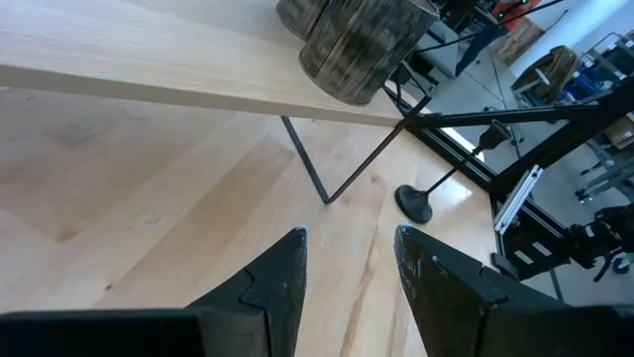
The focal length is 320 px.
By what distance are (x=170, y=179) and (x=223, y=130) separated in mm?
102

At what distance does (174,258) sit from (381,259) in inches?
9.23

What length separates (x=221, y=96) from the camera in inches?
7.58

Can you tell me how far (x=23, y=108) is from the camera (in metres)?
0.274

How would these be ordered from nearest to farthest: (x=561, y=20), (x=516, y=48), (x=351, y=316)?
(x=351, y=316) < (x=561, y=20) < (x=516, y=48)

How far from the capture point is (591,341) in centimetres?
3.8

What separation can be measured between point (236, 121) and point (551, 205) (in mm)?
3866

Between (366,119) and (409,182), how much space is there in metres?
0.285

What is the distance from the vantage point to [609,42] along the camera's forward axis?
385.3 cm

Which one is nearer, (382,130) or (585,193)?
(382,130)

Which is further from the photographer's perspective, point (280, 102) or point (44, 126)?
point (44, 126)

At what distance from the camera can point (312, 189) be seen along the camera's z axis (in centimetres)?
40.3

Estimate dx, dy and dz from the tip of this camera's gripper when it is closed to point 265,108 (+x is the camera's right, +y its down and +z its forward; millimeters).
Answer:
(-46, -68, 107)

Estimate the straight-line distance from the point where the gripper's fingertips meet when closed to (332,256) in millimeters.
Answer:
251

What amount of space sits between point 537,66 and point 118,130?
15.634 ft

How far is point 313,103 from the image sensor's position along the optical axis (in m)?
0.240

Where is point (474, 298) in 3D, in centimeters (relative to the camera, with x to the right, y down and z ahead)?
(3.0, 2.3, 6.2)

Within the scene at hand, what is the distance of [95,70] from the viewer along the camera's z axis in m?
0.154

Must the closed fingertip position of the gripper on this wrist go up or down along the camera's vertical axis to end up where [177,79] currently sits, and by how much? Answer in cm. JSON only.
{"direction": "up", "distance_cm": 7.7}

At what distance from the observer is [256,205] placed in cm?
34.1

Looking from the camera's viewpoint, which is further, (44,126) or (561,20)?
(561,20)

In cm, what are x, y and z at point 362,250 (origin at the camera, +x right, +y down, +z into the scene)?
(5.1, 8.1, 38.2)

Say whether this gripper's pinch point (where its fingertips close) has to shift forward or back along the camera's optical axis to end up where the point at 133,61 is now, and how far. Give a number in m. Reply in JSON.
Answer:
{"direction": "forward", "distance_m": 0.061}

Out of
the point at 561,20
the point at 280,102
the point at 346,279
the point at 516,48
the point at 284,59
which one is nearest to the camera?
the point at 280,102

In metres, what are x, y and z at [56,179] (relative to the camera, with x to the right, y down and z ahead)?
(-0.209, -0.002, 0.253)

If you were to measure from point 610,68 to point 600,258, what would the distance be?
4485 millimetres

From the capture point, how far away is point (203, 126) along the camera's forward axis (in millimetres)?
372
